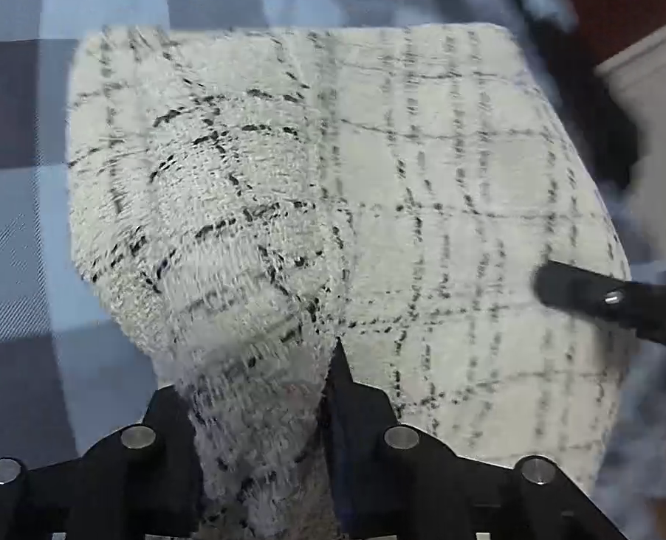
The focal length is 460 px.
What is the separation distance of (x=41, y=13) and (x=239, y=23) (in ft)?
0.449

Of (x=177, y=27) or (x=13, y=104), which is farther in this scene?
(x=177, y=27)

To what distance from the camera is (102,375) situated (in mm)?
188

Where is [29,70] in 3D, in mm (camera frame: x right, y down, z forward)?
(-164, -108, 190)

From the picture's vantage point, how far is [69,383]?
6.98 inches

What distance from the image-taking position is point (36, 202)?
18.5 centimetres

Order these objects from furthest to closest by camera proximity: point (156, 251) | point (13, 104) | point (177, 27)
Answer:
point (177, 27) → point (13, 104) → point (156, 251)

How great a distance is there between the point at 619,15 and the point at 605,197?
2.350 metres

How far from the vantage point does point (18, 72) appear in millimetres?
186

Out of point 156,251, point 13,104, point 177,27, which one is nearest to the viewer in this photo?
point 156,251

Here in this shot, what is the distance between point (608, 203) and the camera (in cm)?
65.0

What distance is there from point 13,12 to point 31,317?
180 millimetres

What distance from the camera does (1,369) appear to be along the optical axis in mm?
158

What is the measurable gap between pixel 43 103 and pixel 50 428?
6.56 inches

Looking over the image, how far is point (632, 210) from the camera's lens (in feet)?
2.263

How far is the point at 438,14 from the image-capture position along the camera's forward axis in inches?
18.92

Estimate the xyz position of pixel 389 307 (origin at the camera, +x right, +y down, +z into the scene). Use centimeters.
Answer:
(1.7, 1.2, 13.9)

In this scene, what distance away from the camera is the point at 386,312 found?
139 mm

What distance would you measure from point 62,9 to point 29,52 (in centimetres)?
3.7

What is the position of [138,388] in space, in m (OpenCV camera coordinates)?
(-0.090, 0.058, 0.197)
